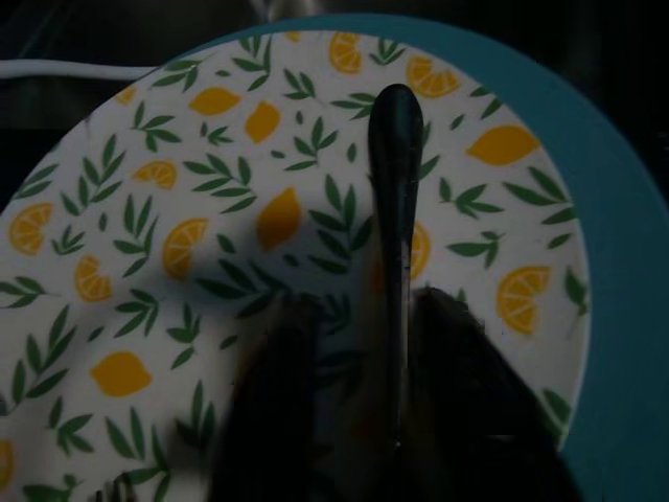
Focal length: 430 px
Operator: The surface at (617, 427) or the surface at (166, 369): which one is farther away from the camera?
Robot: The surface at (166, 369).
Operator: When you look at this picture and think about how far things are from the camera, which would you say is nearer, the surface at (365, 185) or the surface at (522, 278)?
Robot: The surface at (522, 278).
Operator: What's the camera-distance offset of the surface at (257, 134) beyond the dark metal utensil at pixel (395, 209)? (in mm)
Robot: Roughly 30 millimeters.
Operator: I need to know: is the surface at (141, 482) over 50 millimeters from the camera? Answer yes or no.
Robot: Yes.
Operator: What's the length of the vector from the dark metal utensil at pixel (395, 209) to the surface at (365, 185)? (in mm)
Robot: Roughly 16 millimeters.
